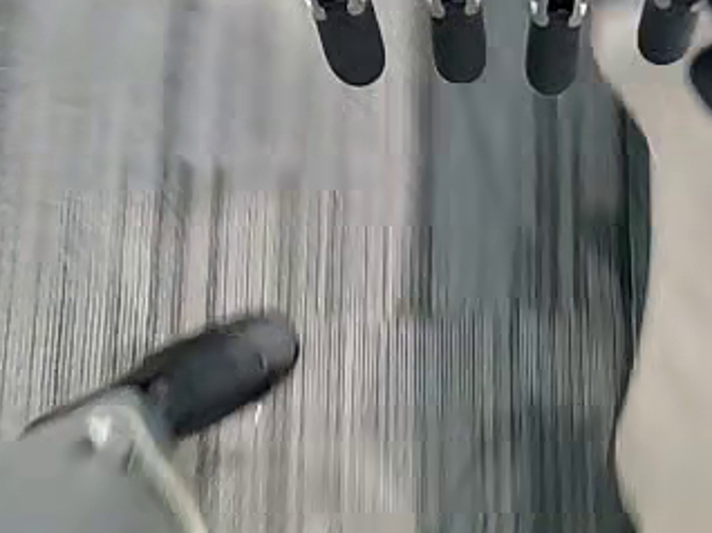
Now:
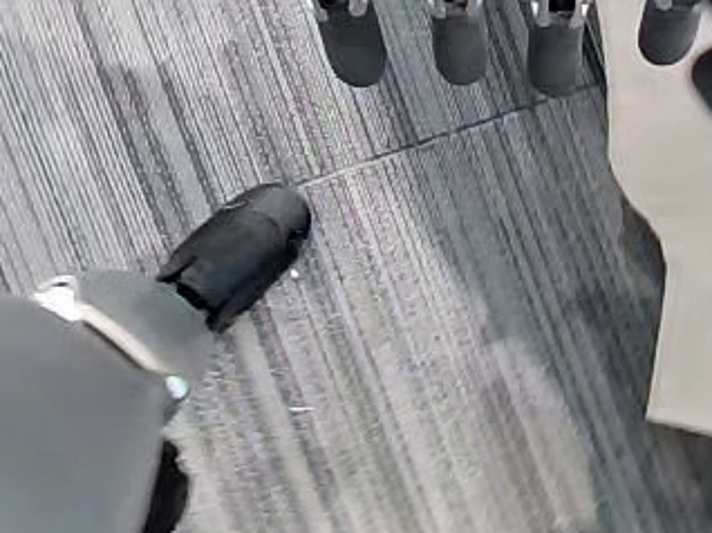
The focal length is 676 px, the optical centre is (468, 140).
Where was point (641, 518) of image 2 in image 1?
out of view
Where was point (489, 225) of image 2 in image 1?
[468, 425]
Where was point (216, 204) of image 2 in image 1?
[213, 316]
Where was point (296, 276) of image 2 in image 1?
[261, 416]
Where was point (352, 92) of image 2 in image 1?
[383, 248]
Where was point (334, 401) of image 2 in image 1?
out of view
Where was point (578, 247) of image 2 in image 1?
[549, 479]
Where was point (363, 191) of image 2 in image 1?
[358, 349]
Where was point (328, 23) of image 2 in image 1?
on the gripper
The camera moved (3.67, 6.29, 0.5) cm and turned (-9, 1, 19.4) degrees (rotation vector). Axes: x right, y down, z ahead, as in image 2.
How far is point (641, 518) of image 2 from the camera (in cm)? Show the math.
Same point in image 1: out of view, so can't triangulate
Depth ≈ 60.8 cm
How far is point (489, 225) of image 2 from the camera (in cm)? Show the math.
Same point in image 1: (468, 425)
Lens distortion: small
Without the rotation = (468, 425) rotated by (9, -1, -19.4) degrees = (529, 295)
Parallax in y = 295 - 225 = 70 px
Pixels from centre = 295 - 140 = 155 px
Depth = (focal length · move down - pixels from centre · move ahead) / parallax = (676 · 6.29 - 155 · 0.5) / 70 = (4252.04 - 77.5) / 70 = 4174.54 / 70 = 59.6 cm
